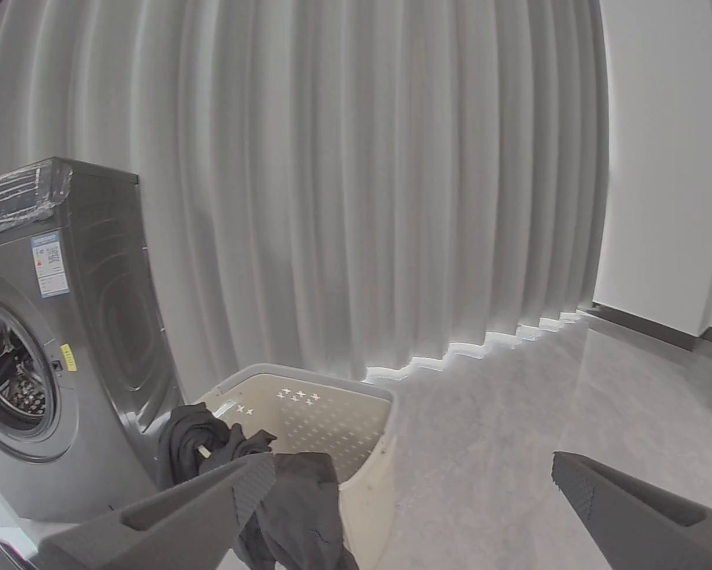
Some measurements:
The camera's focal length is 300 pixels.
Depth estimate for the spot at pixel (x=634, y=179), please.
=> 124.2 centimeters
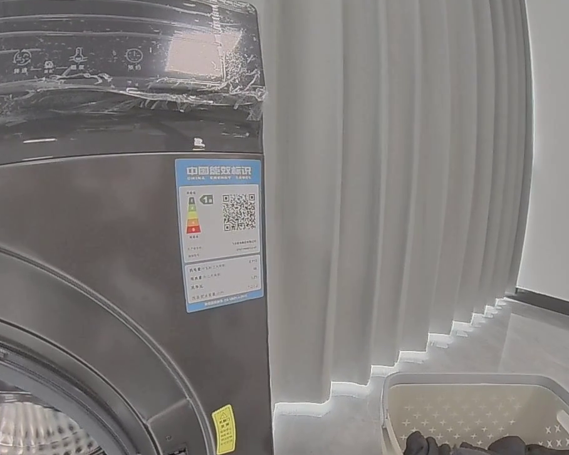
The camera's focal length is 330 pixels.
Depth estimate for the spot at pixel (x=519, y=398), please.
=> 51.2 centimeters
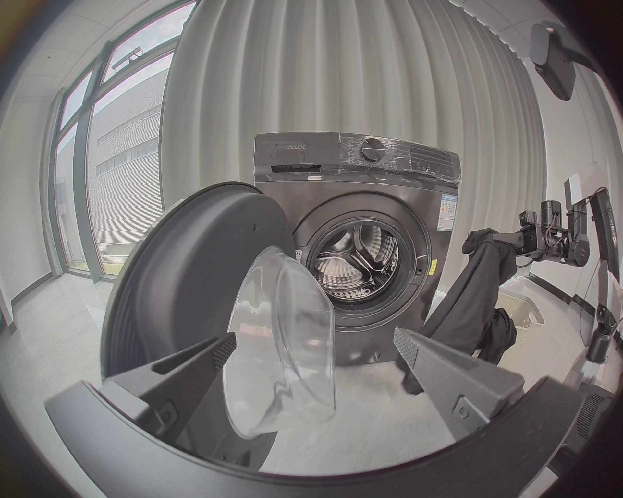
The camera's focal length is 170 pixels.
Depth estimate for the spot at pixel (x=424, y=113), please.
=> 66.2 centimeters
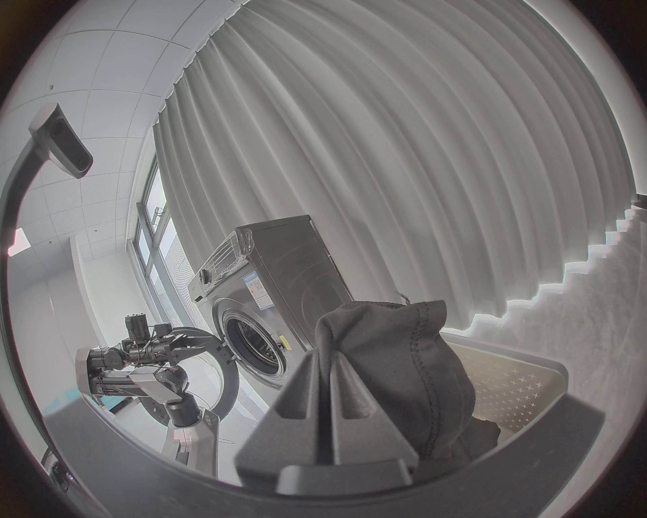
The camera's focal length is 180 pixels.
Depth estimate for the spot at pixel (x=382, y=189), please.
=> 72.1 centimeters
